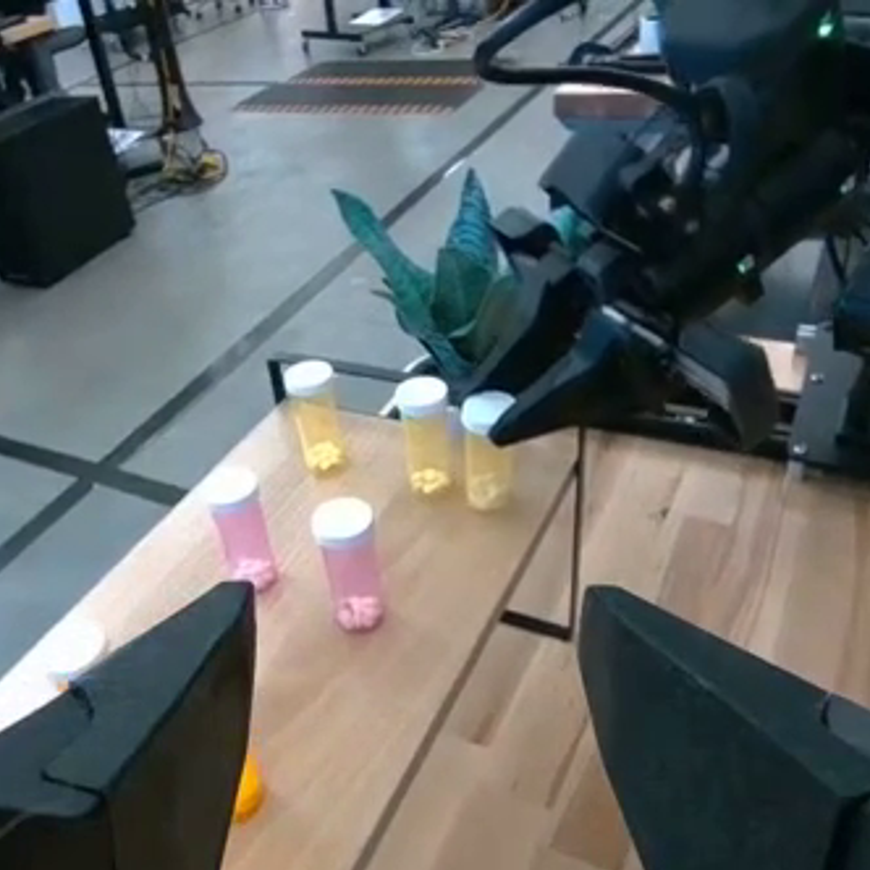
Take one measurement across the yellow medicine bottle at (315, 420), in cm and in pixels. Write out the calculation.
Real size ≈ 6.5 cm
Opposite edges: (306, 363), (323, 472)
Apparent size = sqrt((323 - 306)^2 + (472 - 363)^2) = 110 px
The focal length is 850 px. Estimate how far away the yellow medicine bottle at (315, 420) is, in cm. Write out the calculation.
Distance from the camera = focal length * real size / apparent size = 850 * 6.5 / 110 = 50.2 cm
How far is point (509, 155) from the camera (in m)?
3.776
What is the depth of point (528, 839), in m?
0.457
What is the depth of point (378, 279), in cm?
299.3
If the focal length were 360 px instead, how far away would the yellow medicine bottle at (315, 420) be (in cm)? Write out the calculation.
Distance from the camera = focal length * real size / apparent size = 360 * 6.5 / 110 = 21.3 cm
